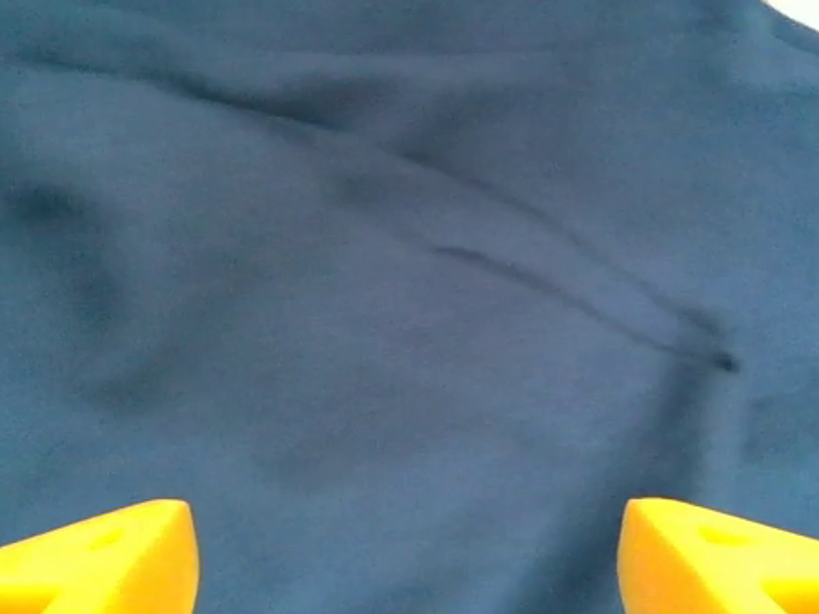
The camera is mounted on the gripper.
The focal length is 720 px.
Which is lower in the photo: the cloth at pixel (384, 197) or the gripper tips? The gripper tips.
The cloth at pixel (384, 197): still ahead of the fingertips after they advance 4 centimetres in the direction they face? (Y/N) Y.
